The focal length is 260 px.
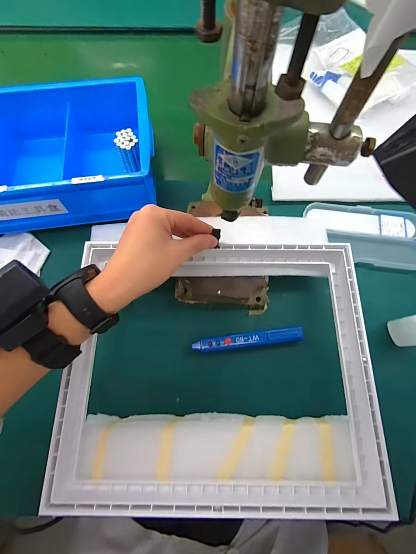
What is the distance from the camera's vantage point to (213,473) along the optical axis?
26.7 centimetres

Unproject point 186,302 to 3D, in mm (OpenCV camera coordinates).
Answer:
(-30, 35, 365)

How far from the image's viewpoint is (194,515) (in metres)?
0.24

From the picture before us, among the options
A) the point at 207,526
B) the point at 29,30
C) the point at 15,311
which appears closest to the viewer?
the point at 15,311

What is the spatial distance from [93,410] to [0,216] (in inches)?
11.24

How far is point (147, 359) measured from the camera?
1.133 ft

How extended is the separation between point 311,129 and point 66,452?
37.5 centimetres

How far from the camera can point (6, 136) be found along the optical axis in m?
0.42

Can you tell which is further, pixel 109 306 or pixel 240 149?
pixel 109 306

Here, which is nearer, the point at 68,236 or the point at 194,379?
the point at 194,379

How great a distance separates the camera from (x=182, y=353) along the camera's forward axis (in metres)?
0.35

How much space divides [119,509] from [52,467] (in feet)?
0.25

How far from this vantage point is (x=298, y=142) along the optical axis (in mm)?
195

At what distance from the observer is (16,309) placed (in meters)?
0.19

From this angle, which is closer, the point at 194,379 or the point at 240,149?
the point at 240,149

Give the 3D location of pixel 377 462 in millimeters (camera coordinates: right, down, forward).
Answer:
(162, 178, 251)

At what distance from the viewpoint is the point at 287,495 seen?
0.26 metres

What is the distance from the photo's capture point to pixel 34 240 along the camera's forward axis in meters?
0.39

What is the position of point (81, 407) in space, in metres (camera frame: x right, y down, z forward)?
(-0.137, 0.142, 0.285)

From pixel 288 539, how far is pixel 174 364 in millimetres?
332

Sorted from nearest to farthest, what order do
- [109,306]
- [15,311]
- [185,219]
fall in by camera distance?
[15,311], [109,306], [185,219]

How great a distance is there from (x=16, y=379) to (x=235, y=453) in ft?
0.73

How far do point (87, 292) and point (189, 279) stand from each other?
144 millimetres
